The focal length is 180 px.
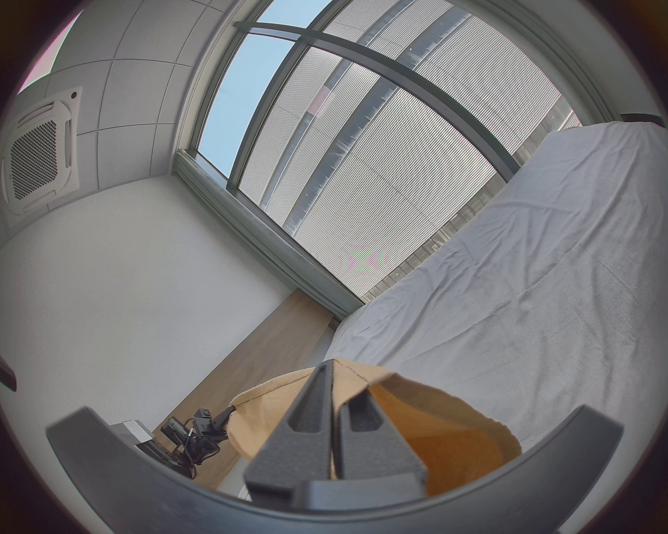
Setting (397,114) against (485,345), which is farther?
(397,114)

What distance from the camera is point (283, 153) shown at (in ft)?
4.094

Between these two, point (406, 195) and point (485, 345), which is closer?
point (485, 345)

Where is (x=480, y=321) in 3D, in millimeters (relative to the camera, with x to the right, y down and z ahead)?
(383, 142, 376)

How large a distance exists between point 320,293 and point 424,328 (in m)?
0.962

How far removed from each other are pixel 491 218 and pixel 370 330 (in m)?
0.811

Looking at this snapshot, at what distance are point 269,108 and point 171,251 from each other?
1.371m

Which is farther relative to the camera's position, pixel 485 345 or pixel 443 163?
pixel 443 163

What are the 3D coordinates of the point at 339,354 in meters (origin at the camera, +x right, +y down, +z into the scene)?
(0.034, 0.514, 0.993)

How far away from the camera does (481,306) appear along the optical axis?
0.407 meters

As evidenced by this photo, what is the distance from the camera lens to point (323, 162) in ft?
3.818

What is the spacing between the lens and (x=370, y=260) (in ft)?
4.289

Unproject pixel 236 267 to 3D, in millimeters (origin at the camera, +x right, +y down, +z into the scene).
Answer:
(-808, 3, 1380)

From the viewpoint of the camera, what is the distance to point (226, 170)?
154.6cm

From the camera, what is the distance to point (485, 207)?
73.3 cm

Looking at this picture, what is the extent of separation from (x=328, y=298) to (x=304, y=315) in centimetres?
23.3

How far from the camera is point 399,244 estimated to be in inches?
46.37

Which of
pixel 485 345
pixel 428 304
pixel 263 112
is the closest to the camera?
pixel 485 345

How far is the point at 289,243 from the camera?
4.870 feet

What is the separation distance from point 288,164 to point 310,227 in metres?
0.535

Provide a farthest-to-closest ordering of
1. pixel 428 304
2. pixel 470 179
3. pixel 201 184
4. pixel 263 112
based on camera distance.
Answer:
pixel 201 184 → pixel 263 112 → pixel 470 179 → pixel 428 304

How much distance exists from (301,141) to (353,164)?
17.49 inches

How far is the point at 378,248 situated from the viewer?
1250 mm
